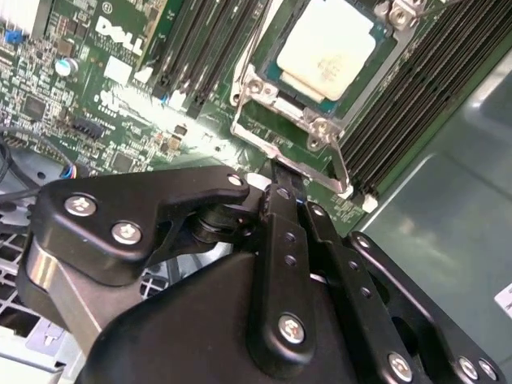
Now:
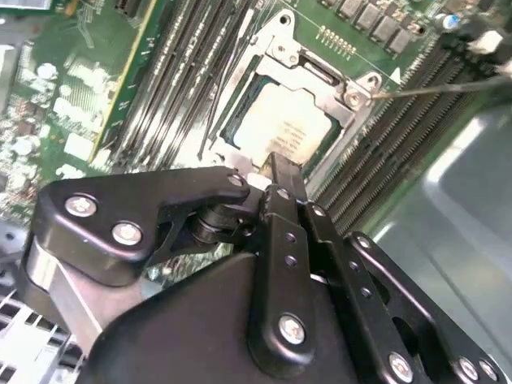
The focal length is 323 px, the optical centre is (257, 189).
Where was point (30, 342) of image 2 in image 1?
hidden
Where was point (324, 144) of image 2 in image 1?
[366, 69]
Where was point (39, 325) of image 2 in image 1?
hidden
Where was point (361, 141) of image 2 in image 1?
[402, 67]
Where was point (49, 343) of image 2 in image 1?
hidden
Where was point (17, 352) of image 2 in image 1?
hidden
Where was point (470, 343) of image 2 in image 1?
on the gripper
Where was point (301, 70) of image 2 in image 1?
out of view
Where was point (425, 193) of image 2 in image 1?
[466, 121]
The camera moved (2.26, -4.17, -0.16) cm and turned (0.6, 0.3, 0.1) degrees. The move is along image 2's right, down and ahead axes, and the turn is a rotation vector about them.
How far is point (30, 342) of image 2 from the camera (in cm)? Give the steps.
Same point in image 1: hidden, so can't triangulate
Estimated depth ≈ 21.9 cm
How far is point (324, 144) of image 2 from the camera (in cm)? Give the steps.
Same point in image 1: (366, 69)
Lens distortion: small
Without the rotation = (366, 69) rotated by (-0.6, -0.3, -0.1) degrees = (364, 73)
Shift in y = 73 − 144 = -71 px
Pixels from centre = 73 − 189 = -116 px
Depth = (focal length × move down − pixels from centre × move ahead) / shift = (323 × (-4.17) − (-116) × (-0.16)) / (-71) = (-1346.91 − 18.56) / (-71) = -1365.47 / (-71) = 19.2 cm
